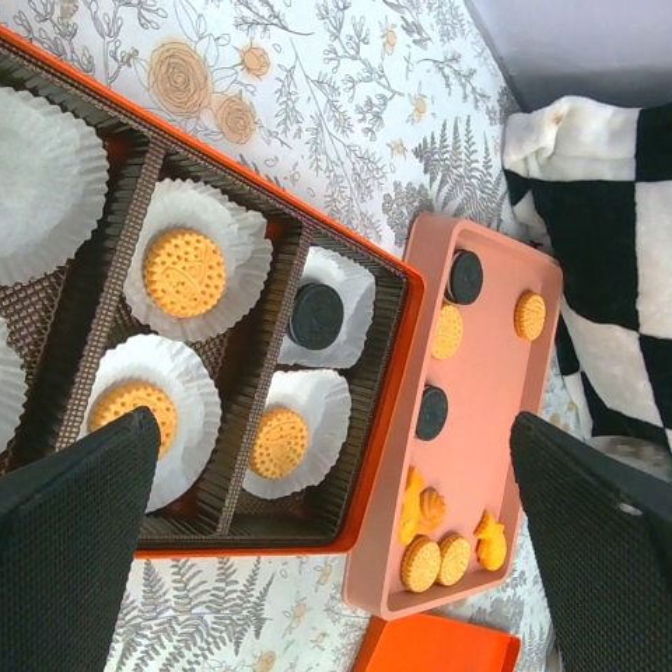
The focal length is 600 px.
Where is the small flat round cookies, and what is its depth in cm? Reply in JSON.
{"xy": [184, 272], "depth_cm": 33.3}
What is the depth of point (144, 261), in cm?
32.3
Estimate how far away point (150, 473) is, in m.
0.144
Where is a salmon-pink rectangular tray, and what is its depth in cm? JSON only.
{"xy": [489, 420], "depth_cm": 60.2}
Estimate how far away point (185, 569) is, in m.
0.381
